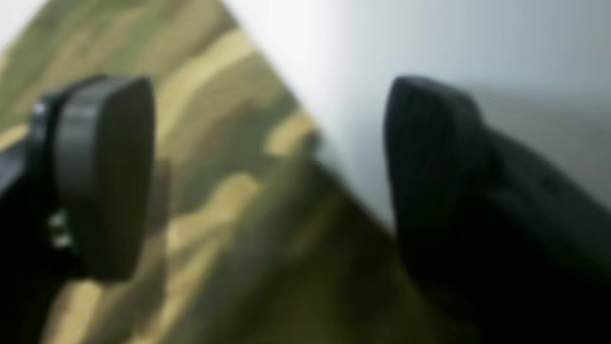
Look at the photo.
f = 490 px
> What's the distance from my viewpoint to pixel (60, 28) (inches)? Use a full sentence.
The camera is separated from pixel (60, 28) by 6.5 inches.
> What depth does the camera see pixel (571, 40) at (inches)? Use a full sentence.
Along the camera's viewing axis, pixel (571, 40) is 4.6 inches out.
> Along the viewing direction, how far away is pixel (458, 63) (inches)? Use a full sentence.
The estimated depth of pixel (458, 63) from the camera is 4.9 inches.
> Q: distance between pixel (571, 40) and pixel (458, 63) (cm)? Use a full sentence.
The Euclidean distance from pixel (571, 40) to pixel (458, 63) measures 2.5 centimetres.
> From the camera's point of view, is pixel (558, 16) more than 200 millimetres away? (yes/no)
No
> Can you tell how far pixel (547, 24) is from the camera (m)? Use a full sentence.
The distance from the camera to pixel (547, 24) is 0.120 metres.
